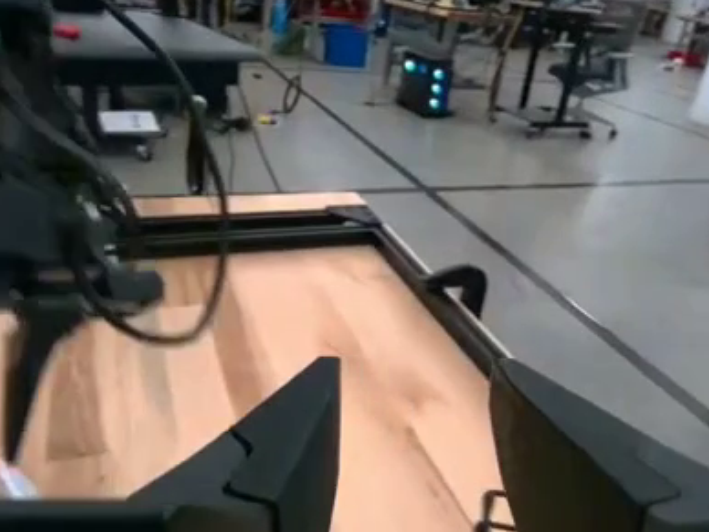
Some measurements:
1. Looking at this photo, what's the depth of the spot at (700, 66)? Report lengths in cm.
587.8 cm.
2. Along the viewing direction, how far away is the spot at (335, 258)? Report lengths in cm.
71.4 cm.
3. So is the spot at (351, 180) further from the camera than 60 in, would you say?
Yes.
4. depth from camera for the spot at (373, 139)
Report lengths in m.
4.251 m.
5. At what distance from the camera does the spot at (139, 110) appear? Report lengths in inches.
148.8 in.
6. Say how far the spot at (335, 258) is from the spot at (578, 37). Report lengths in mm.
4445 mm.
